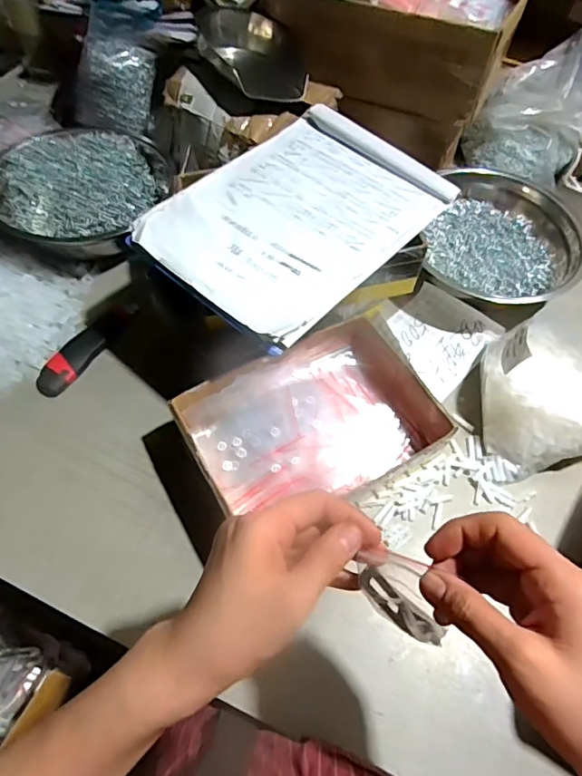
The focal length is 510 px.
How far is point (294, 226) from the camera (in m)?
0.542
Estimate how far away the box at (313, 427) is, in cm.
56.0
